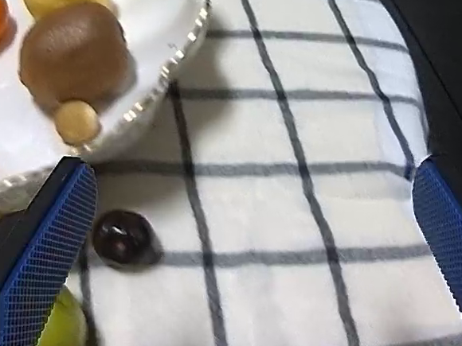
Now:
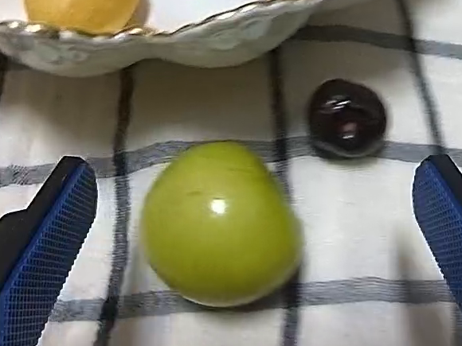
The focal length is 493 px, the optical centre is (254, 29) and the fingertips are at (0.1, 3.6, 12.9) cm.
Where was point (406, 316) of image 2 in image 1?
out of view
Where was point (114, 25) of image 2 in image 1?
out of view
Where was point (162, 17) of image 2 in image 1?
out of view
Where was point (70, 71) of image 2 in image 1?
out of view
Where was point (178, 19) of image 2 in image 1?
[1, 172]
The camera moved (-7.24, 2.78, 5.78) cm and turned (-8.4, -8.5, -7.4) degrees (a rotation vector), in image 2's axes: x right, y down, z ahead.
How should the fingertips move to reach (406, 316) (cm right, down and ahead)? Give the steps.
Match in image 1: out of view, so can't triangulate
Depth ≈ 13.9 cm
Right of the camera ≈ 5.1 cm
Down from the camera ≈ 9.6 cm
Offset = (right, down, depth) - fingertips = (5.1, 9.6, 13.9) - (0.1, 3.6, 12.9) = (5.0, 6.0, 1.0) cm
Would the fingertips close on that exact spot? no
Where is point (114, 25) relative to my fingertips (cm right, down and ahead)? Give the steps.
Match in image 1: out of view, so can't triangulate
Depth ≈ 17.9 cm
Right of the camera = (x - centre x) × depth / focal length = (114 - 254) × 17.9 / 493 = -5.1 cm
Down from the camera = (y - centre y) × depth / focal length = (25 - 29) × 17.9 / 493 = -0.1 cm
Offset = (right, down, depth) - fingertips = (-5.1, -0.1, 17.9) - (0.1, 3.6, 12.9) = (-5.2, -3.7, 5.0) cm
Would the fingertips close on that exact spot? no
